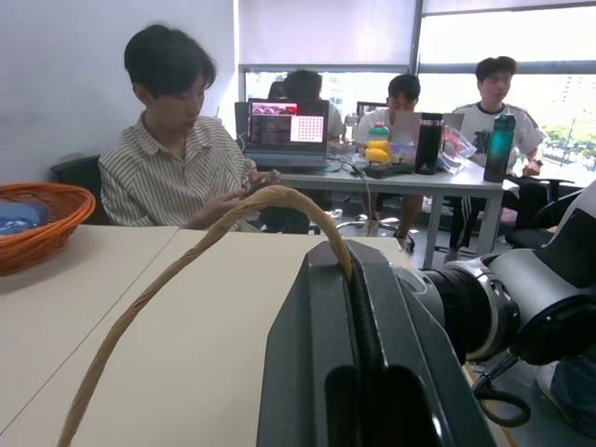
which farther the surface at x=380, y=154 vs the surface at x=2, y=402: The surface at x=380, y=154.
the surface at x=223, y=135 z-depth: 1070 mm.
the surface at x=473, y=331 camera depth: 254 mm.
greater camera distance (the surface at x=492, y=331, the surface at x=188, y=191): The surface at x=188, y=191.
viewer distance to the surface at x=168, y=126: 912 mm.
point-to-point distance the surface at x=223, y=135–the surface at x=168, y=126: 192 mm.
